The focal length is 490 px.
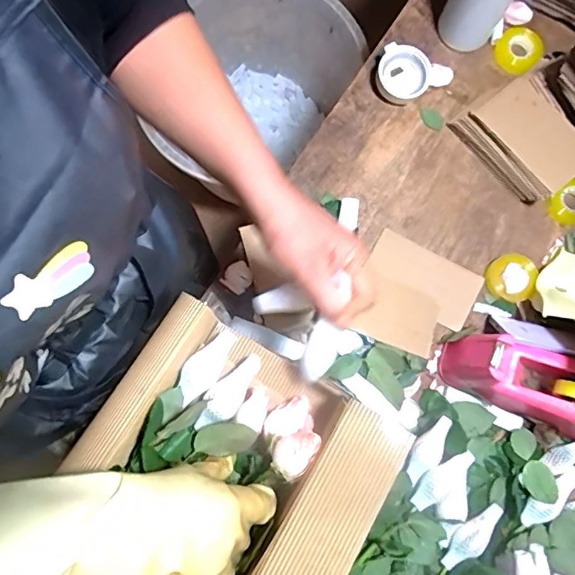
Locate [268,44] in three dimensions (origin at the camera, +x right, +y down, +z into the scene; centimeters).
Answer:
(-5.3, -69.3, 141.3)

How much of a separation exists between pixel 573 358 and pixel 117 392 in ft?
1.480

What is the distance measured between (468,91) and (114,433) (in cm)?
59.7

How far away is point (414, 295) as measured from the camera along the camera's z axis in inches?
23.44

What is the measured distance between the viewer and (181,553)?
330 mm

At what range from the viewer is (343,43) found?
123.4 cm

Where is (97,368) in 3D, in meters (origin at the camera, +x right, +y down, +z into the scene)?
(-0.161, 0.069, 0.420)

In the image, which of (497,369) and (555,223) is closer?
(497,369)

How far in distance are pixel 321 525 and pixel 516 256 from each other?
394 mm

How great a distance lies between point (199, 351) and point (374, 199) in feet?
1.009

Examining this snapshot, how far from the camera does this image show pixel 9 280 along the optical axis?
242 millimetres

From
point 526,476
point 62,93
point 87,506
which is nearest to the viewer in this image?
point 62,93

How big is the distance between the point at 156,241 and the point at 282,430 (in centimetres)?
20.7

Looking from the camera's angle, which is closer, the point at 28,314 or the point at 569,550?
the point at 28,314

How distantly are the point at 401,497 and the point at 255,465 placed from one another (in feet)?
0.614

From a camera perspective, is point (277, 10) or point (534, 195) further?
point (277, 10)

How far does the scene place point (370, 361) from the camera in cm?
57.4

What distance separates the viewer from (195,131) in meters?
0.395

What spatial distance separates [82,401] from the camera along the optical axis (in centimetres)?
44.2

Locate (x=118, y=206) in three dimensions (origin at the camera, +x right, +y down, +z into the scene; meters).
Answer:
(-0.094, -0.045, 0.274)

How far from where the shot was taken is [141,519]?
0.335m

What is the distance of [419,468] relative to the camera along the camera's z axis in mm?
532

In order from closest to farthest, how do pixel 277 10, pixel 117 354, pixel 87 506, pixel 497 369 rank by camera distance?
pixel 87 506
pixel 117 354
pixel 497 369
pixel 277 10
